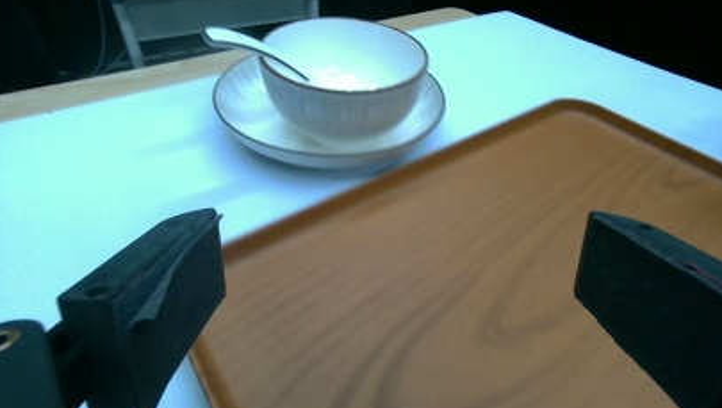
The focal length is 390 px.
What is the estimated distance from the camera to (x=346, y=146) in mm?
263

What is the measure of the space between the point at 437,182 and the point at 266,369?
167mm

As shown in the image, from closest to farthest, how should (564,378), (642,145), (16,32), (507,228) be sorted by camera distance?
(564,378), (507,228), (642,145), (16,32)

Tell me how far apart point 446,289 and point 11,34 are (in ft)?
5.260

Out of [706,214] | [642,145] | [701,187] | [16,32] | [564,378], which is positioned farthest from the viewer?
[16,32]

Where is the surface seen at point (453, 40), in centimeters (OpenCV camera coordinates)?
(11.5, -20.4, 48.0)

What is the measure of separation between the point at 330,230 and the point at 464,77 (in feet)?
0.848

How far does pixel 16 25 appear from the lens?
1.187m

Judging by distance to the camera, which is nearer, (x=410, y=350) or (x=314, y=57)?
(x=410, y=350)

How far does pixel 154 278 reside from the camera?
6.7 cm

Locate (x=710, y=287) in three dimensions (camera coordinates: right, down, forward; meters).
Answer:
(0.058, 0.014, 0.063)

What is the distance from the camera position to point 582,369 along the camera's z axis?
0.601ft

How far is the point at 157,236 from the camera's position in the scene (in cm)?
7.8

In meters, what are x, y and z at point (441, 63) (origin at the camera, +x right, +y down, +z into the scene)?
(0.089, -0.156, 0.428)

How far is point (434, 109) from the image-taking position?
0.302 m

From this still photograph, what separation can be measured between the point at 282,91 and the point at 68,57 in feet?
5.307

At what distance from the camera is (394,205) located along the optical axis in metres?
0.255

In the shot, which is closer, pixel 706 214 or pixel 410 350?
pixel 410 350

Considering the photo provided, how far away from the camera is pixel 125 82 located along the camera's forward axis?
403 millimetres

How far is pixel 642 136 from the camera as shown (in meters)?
0.327

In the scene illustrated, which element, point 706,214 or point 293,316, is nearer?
point 293,316

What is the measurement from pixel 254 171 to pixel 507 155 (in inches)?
7.62

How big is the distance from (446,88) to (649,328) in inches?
13.45
